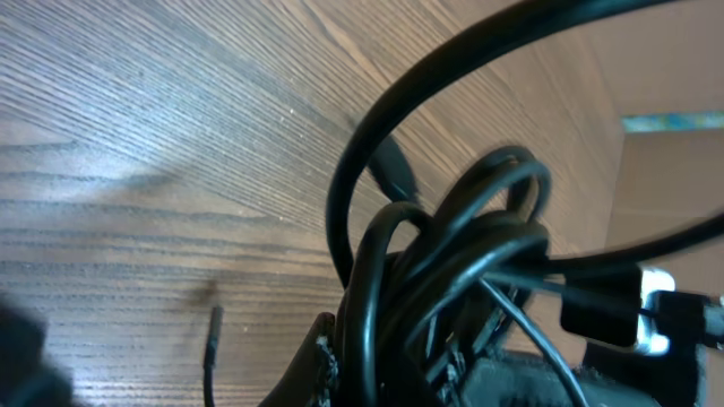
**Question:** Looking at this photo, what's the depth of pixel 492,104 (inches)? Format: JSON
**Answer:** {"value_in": 18.8}

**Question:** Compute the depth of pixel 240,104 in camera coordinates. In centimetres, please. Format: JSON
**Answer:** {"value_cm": 24.8}

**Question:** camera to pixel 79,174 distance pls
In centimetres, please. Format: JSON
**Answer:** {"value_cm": 19.1}

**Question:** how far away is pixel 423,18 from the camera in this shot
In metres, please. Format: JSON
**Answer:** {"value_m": 0.370}

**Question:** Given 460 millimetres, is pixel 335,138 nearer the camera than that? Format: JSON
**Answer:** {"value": true}

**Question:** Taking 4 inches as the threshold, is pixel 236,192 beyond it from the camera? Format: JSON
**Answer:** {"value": true}

